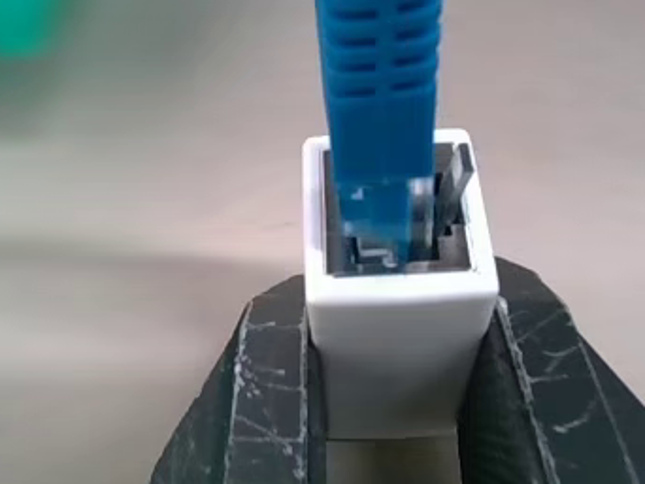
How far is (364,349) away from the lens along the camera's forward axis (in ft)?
0.253

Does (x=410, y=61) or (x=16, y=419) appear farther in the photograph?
(x=16, y=419)

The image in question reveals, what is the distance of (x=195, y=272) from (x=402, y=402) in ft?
0.145

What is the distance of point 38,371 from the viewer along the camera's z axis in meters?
0.103

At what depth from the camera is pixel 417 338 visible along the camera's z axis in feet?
0.250

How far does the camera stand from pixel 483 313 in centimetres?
7.4

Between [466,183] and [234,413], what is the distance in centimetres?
3.4

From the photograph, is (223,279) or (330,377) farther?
(223,279)

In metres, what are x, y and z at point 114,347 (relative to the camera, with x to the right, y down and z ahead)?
(-0.030, 0.015, 0.106)

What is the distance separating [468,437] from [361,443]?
0.018 metres

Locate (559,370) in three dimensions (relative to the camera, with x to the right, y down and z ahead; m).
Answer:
(0.022, 0.012, 0.069)

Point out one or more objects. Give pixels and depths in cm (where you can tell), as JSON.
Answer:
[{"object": "blue cable", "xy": [372, 80]}, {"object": "white coupler", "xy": [400, 307], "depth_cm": 7.3}]

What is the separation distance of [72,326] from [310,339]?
47mm

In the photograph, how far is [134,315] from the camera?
0.109 metres

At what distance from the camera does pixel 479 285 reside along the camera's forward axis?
0.239 ft

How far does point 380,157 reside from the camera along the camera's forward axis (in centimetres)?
6.9

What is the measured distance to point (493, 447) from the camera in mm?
70
